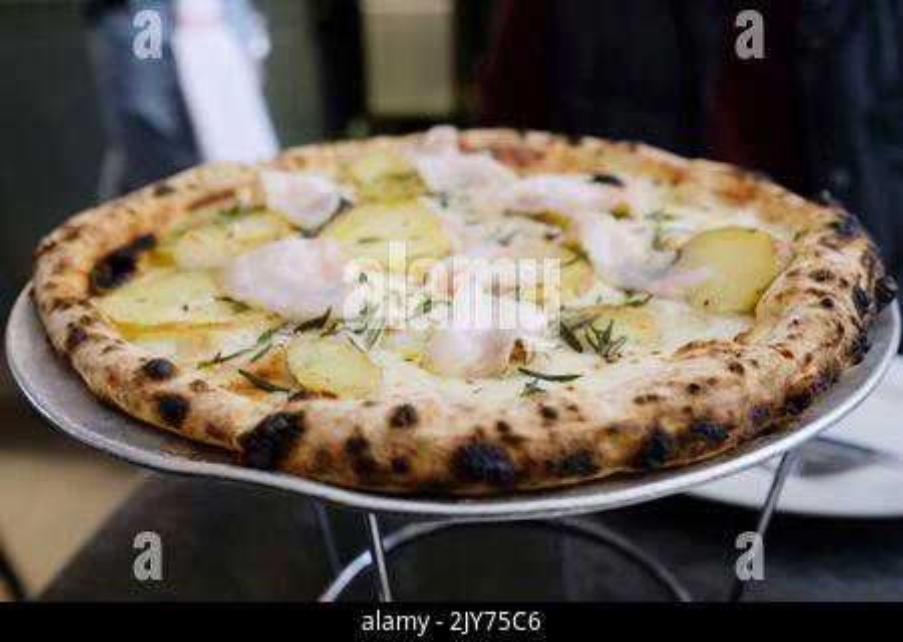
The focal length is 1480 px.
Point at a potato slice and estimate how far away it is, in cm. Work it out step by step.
Position in the image: (173, 303)
Endpoints: (99, 303), (261, 313)
Size in pixels = √((261 - 99)² + (313 - 303)²) = 162 px
Real size ≈ 5.7 cm
Depth = focal length · real size / size in pixels = 1480 · 5.7 / 162 = 52.1 cm
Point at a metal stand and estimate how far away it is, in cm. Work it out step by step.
Position in the image: (570, 526)
Endpoints: (326, 546), (767, 526)
Size in pixels = √((767 - 326)² + (546 - 526)²) = 441 px
Real size ≈ 16.6 cm
Depth = focal length · real size / size in pixels = 1480 · 16.6 / 441 = 55.7 cm
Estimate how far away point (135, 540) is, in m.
0.582
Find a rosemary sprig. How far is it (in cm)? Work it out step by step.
Position in the image: (255, 348)
Endpoints: (197, 366), (283, 328)
Size in pixels = √((283 - 197)² + (366 - 328)²) = 94 px
Real size ≈ 3.1 cm
Depth = focal length · real size / size in pixels = 1480 · 3.1 / 94 = 48.8 cm
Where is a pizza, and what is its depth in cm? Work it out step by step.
Position in the image: (462, 307)
Endpoints: (41, 307), (889, 301)
Size in pixels = √((889 - 41)² + (307 - 301)²) = 848 px
Real size ≈ 28.6 cm
Depth = focal length · real size / size in pixels = 1480 · 28.6 / 848 = 49.9 cm
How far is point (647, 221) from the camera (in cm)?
57.3
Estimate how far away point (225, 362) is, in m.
0.478
